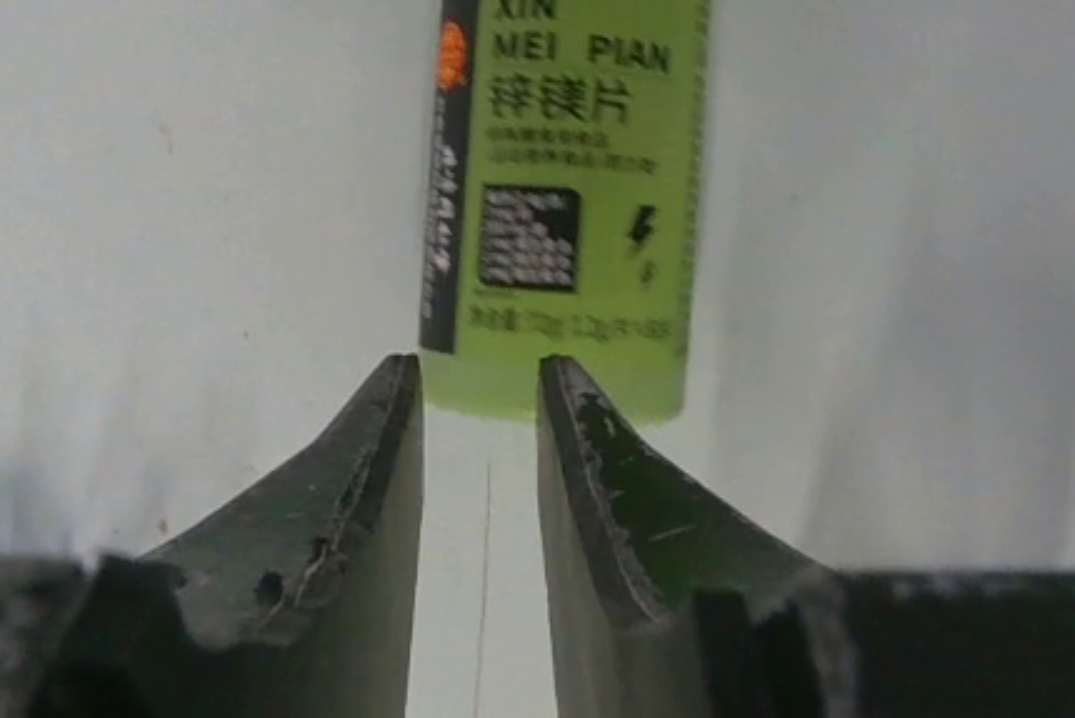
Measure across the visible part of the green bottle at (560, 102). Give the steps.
Physical size ~ 4.6 cm
Edges: (436, 95), (703, 112)
Size in pixels = sqrt((703 - 436)**2 + (112 - 95)**2) = 268 px
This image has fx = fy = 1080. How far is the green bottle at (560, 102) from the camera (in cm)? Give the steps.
Distance = focal length * physical size / size in pixels = 1080 * 4.6 / 268 = 18.5 cm
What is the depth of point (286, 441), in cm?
22.8
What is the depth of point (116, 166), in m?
0.232
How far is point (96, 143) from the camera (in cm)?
23.3
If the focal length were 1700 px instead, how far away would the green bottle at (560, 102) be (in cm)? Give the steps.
Distance = focal length * physical size / size in pixels = 1700 * 4.6 / 268 = 29.2 cm
